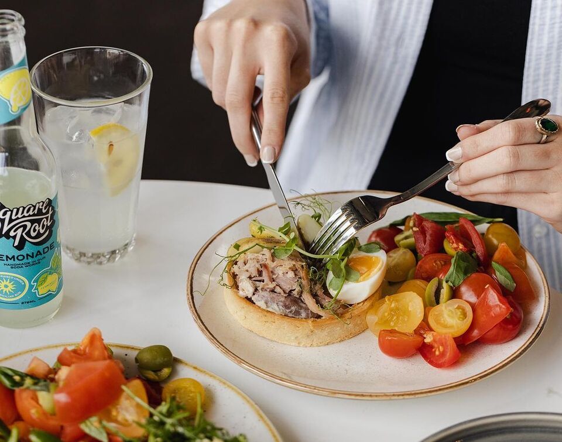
Prompt: The drinking glass is how far from the camera? Report lengths in cm. Format: JSON
Response: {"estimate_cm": 72.7}

Prompt: The dinner knife is how far from the camera? Report lengths in cm. Format: JSON
Response: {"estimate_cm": 76.3}

Prompt: The white ceramic plate located at (354, 352) is how far from the camera? Report lengths in cm. Format: JSON
Response: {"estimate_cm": 70.9}

